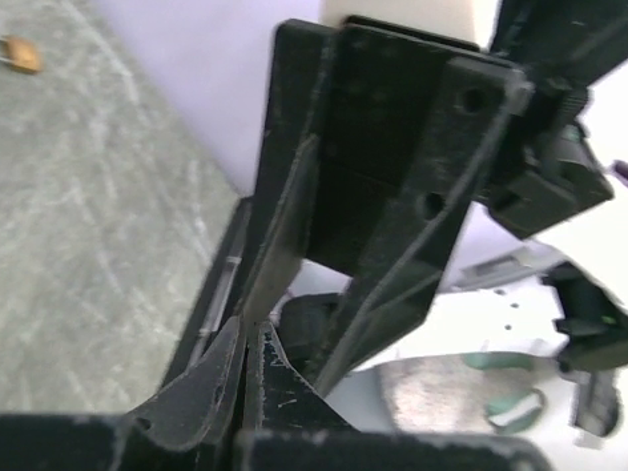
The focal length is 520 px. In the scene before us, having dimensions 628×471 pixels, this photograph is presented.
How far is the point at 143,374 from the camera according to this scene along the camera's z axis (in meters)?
0.461

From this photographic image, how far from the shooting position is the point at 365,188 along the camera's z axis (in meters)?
0.199

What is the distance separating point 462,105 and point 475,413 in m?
0.846

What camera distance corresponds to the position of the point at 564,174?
273mm

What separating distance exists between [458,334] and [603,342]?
115 millimetres

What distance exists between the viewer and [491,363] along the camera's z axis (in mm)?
876

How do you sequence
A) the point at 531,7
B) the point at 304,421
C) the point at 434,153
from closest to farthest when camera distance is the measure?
the point at 304,421
the point at 434,153
the point at 531,7

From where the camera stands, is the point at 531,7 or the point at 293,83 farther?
the point at 531,7

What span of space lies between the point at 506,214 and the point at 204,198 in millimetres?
440

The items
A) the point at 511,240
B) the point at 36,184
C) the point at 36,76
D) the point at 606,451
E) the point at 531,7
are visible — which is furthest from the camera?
the point at 606,451

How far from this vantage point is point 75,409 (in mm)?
388

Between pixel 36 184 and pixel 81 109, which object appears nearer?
pixel 36 184

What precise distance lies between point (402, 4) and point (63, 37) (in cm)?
47.3

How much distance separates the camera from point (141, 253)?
51.6 centimetres

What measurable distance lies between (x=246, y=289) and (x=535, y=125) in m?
0.170

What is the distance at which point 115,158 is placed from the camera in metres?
0.532

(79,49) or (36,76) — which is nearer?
(36,76)

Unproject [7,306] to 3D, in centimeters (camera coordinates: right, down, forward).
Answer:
(-23.0, 5.3, 36.9)

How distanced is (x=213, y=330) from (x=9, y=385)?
0.248m

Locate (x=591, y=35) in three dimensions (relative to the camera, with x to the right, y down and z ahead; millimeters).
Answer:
(110, -79, 219)

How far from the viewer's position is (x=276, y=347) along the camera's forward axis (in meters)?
0.117

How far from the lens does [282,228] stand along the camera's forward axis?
0.181m

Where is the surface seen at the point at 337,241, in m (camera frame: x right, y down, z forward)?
(0.009, 0.003, 0.220)
